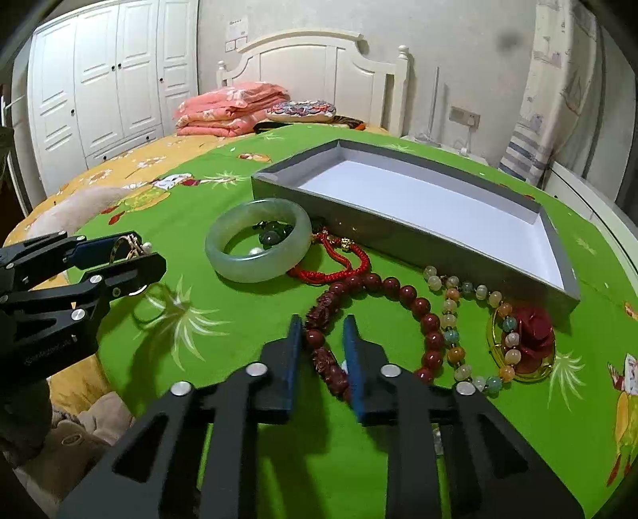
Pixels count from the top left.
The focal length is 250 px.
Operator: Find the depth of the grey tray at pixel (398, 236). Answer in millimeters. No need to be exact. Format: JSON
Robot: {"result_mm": 160}
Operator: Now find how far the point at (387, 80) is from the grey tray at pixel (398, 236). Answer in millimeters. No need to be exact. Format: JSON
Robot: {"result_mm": 1416}
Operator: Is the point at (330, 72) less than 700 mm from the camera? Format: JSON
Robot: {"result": false}
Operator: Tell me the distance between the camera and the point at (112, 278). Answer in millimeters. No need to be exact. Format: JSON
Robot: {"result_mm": 94}
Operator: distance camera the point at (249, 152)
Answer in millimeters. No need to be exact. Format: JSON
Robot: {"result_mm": 365}
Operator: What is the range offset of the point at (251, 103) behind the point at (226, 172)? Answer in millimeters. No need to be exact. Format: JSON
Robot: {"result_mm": 888}
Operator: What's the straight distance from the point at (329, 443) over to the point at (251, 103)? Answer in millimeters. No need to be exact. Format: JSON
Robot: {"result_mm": 1561}
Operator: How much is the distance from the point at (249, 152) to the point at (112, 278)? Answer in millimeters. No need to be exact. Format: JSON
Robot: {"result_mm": 331}
